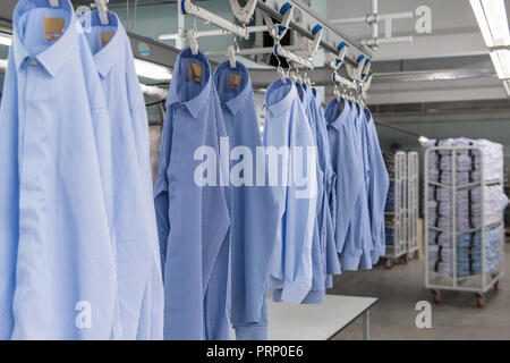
The shirt sleeve at pixel (299, 227) to the clothes hanger at pixel (193, 39), how far?
1) 6.71 m
2) 3.25 m
3) 0.76 m
4) 1.58 m
Answer: 3) 0.76 m
Which is nearer in depth, the shirt cuff at pixel (252, 332) or the blue shirt at pixel (129, 180)?
1) the shirt cuff
2) the blue shirt
Answer: 2) the blue shirt
Determine the length of the blue shirt at pixel (129, 180).
1) 0.36 m
2) 0.76 m
3) 0.17 m
4) 1.63 m
Answer: 2) 0.76 m
How long is it, the shirt sleeve at pixel (299, 227)?
1) 0.62 m
2) 0.39 m
Answer: 1) 0.62 m
